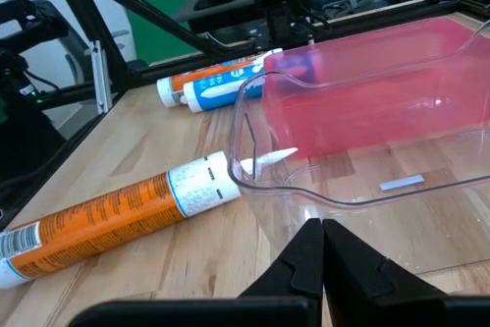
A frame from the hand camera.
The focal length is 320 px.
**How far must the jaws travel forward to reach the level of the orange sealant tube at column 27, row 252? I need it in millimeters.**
121 millimeters

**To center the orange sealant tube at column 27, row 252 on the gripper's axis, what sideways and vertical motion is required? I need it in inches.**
8.9 inches left and 3.6 inches down

